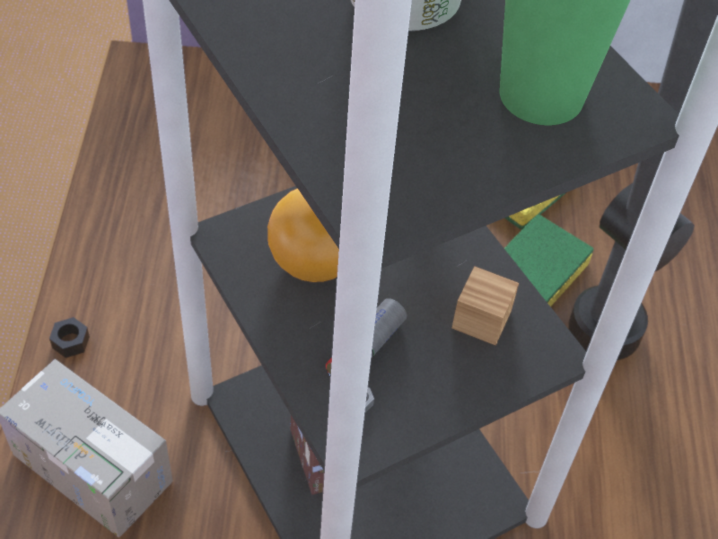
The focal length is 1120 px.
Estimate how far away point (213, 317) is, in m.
1.115
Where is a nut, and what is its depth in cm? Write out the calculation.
Location: (66, 330)
Edge pixels: (50, 343), (88, 331)
Size in pixels = sqrt((88 - 50)^2 + (343 - 331)^2) = 40 px
True size ≈ 3.7 cm
Distance from the camera = focal length * true size / size in pixels = 1120 * 3.7 / 40 = 103.6 cm
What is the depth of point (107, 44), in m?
2.497
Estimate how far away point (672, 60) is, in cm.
81.8
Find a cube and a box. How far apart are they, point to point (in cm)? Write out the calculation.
Cube: pixel (485, 305), depth ≈ 78.9 cm
Box: pixel (86, 446), depth ≈ 93.5 cm
Gap across the image ≈ 33.9 cm
Depth gap = 93.5 - 78.9 = 14.6 cm
Straight-line distance = sqrt(gap across the image^2 + depth gap^2) = sqrt(33.9^2 + 14.6^2) = 36.9 cm
